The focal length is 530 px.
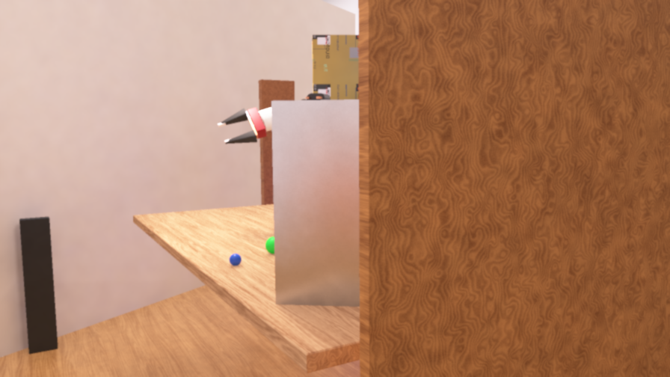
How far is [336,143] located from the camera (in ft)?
3.107

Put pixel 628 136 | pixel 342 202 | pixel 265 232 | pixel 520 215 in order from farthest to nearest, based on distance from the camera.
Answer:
pixel 265 232 → pixel 342 202 → pixel 628 136 → pixel 520 215

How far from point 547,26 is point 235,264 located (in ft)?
2.841

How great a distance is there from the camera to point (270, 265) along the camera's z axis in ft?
4.196

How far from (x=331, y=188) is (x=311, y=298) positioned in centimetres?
20.9

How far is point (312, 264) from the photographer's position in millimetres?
975

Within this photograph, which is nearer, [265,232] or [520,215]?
[520,215]

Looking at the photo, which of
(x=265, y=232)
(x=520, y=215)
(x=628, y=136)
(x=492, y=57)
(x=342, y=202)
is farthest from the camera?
(x=265, y=232)

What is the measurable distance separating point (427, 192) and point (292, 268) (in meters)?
0.429

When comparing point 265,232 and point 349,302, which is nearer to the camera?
point 349,302

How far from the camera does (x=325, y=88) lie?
3.780ft

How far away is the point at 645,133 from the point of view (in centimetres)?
82.2

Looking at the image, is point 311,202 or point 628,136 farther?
point 311,202

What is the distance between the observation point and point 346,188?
953 millimetres

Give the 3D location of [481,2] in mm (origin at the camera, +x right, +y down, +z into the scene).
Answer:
(175, -222, 636)

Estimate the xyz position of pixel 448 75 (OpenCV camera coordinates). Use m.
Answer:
(0.132, -0.131, 0.620)

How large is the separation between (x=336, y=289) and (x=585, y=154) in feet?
1.564

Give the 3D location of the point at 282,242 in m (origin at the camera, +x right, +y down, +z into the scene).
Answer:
(-0.097, 0.099, 0.977)

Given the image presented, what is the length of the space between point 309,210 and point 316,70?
0.345m

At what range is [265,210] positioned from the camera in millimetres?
2193

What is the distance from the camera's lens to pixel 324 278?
3.200 feet

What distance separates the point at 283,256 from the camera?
0.980 metres

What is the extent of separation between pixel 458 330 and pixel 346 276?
335 mm
